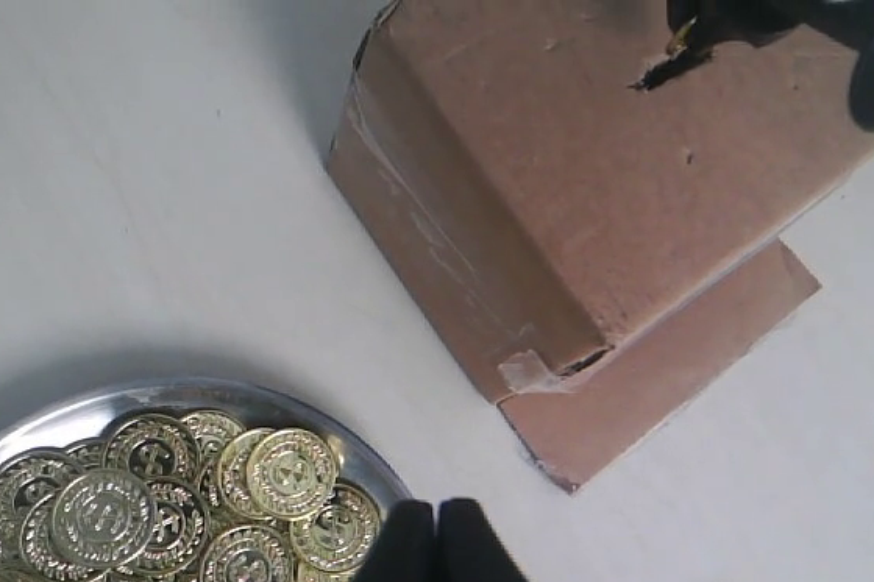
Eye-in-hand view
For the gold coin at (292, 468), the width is 1.3 inches.
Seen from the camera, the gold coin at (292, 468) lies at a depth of 11.5 inches.
